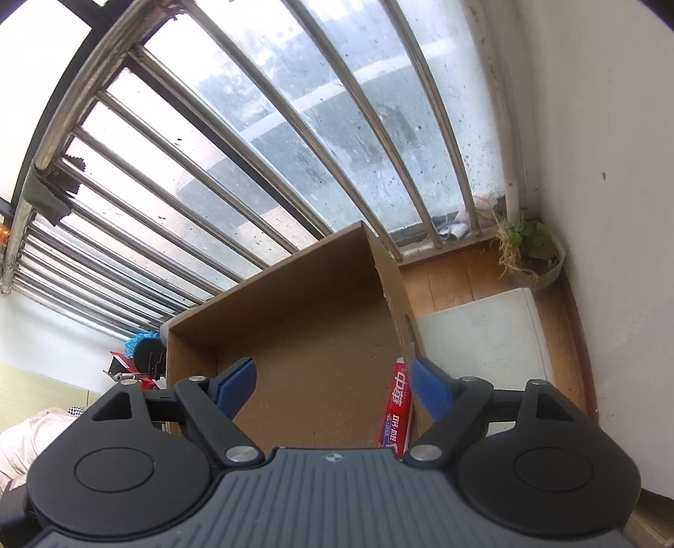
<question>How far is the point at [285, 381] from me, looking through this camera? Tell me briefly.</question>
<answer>The camera is 44.0 centimetres from the point at [285, 381].</answer>
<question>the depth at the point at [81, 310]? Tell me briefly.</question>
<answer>Around 112.8 centimetres.</answer>
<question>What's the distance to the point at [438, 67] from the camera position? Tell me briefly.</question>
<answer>40.3 centimetres from the camera.</answer>
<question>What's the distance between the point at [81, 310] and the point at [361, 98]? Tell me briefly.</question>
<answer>roughly 146.9 centimetres</answer>
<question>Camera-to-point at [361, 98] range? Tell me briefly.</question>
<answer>Roughly 44.6 centimetres.</answer>
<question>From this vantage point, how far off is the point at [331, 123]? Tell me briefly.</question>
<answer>I'd estimate 51.2 centimetres.</answer>
